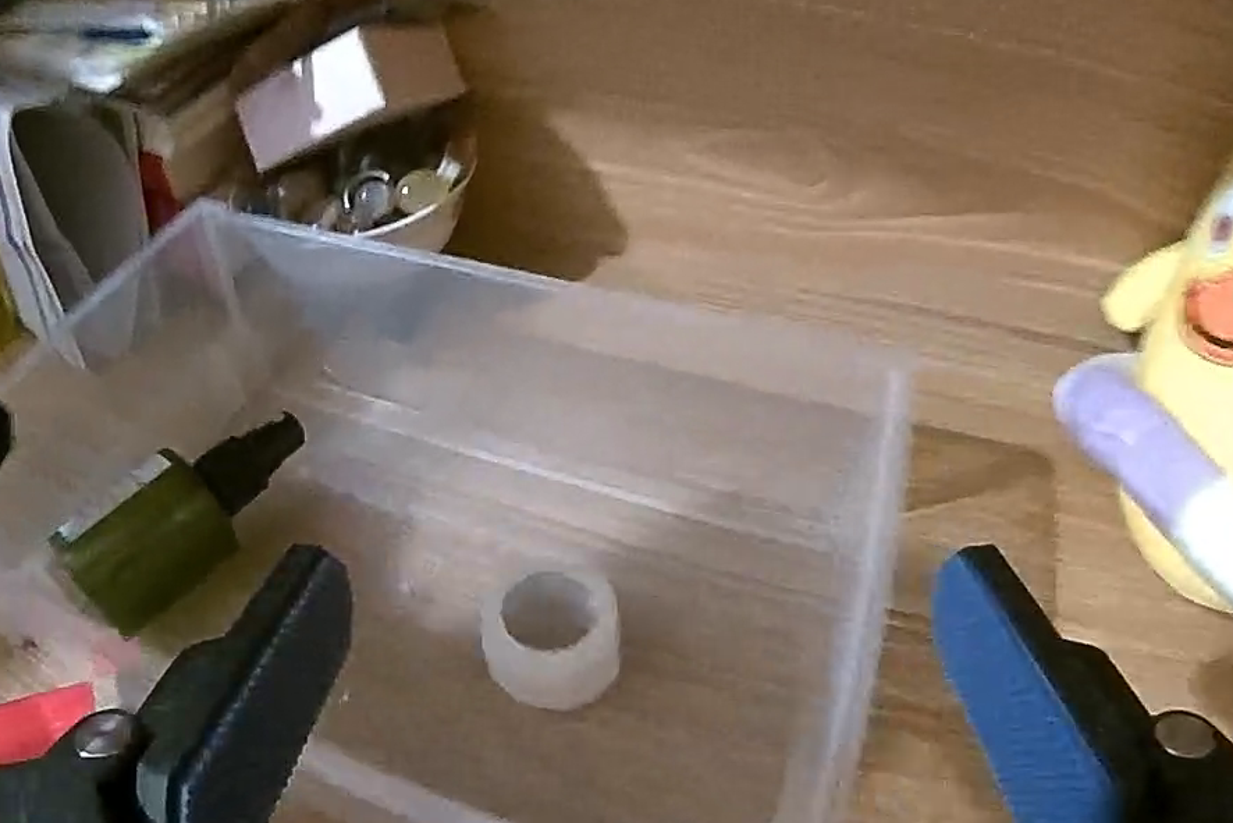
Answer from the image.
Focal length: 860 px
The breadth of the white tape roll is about 4 cm.
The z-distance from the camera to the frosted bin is 31 cm.
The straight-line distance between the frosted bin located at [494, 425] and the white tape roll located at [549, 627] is 9 cm.
